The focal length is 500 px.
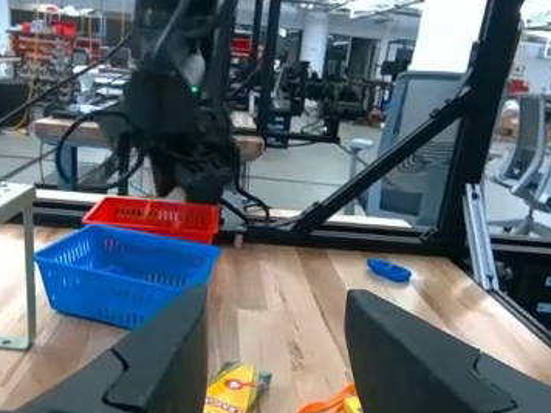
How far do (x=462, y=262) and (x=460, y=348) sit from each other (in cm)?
84.2

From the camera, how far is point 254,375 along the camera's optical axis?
44.2 centimetres

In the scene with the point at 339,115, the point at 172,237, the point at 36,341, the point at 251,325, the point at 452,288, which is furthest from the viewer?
the point at 339,115

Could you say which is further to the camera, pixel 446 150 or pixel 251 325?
pixel 446 150

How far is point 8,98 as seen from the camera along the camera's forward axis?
11.738 feet

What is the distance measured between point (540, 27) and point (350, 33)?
1310 mm

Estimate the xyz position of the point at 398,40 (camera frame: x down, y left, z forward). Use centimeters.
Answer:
(-123.8, -91.2, 390.6)

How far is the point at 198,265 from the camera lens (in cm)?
62.4

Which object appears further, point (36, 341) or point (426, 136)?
point (426, 136)

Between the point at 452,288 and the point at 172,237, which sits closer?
the point at 172,237

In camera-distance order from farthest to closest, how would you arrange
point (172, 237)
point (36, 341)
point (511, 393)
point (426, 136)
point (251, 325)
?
1. point (426, 136)
2. point (172, 237)
3. point (251, 325)
4. point (36, 341)
5. point (511, 393)

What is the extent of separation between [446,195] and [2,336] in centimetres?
70.5

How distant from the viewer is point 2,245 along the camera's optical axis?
0.684 m

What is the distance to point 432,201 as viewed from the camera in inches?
36.83

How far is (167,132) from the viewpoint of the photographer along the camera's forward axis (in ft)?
1.862

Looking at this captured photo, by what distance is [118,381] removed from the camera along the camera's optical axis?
0.208ft

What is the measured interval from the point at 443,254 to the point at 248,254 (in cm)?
34.7

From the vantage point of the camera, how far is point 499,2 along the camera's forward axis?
778 mm

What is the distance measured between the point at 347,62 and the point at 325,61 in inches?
6.54

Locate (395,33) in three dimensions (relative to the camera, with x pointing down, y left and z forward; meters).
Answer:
(-1.293, -0.886, 3.898)

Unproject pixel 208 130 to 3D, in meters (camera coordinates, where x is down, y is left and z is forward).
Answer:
(-0.094, 0.086, 0.628)

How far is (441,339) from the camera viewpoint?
81mm

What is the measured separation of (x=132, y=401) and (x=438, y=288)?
0.724 m
